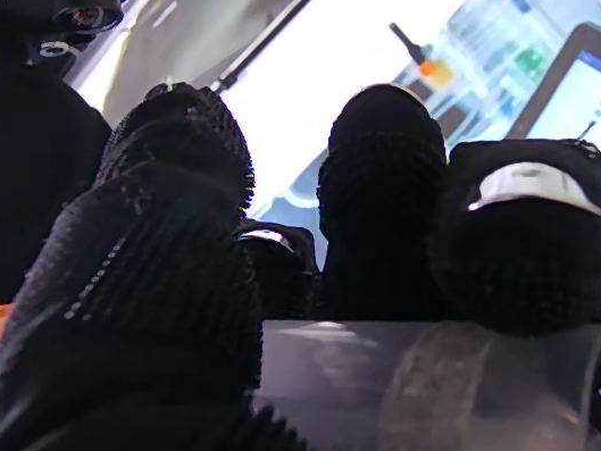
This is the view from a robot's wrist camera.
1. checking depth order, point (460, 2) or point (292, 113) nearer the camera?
Point (460, 2) is closer to the camera.
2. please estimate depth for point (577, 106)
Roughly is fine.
It's about 84 centimeters away.
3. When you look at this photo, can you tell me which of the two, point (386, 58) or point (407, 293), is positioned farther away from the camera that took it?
Point (386, 58), I'd say.
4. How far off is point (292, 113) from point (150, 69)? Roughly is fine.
About 104 centimeters apart.
